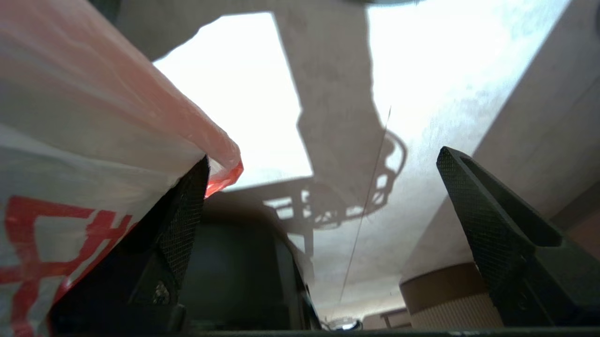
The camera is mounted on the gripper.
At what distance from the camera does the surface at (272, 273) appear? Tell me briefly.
It's 42 cm away.
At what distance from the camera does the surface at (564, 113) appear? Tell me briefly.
It's 45 cm away.
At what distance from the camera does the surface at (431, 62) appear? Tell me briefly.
It's 34 cm away.
